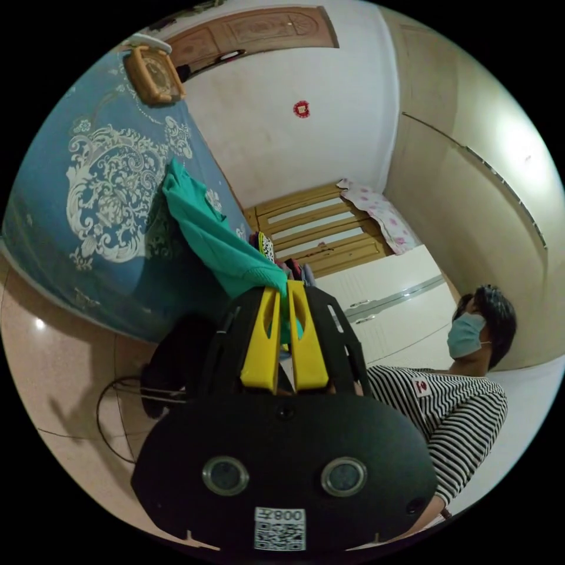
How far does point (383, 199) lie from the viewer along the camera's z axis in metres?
2.699

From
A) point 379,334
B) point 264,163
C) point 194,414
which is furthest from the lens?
point 264,163

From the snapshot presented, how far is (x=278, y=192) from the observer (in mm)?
3249

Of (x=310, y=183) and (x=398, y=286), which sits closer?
(x=398, y=286)

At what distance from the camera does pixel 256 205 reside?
3436 millimetres

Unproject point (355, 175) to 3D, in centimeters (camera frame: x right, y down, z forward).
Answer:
(159.1, -252.5, 301.0)

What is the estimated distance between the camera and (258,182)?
2936 millimetres

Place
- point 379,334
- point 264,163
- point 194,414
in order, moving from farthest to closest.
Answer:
point 264,163 → point 379,334 → point 194,414

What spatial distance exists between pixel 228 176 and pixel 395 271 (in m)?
3.347

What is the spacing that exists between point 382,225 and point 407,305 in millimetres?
1332

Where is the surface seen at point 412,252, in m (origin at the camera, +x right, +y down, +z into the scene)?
(2.054, -0.562, 2.132)

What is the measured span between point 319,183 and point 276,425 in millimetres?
3970

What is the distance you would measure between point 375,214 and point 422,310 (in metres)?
1.740

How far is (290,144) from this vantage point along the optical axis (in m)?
2.281

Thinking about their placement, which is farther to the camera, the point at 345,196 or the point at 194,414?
the point at 345,196

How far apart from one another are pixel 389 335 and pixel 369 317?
1.164 feet

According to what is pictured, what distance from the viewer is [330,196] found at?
119.41 inches

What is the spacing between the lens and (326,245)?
104.47 inches

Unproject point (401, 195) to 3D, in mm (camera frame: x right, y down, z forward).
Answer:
(2694, -2115, 2891)

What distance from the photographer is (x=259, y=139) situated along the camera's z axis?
2116 millimetres

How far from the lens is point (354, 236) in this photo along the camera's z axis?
2606 mm

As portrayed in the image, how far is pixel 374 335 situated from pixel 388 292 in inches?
25.16

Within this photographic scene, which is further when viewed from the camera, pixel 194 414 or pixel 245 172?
pixel 245 172
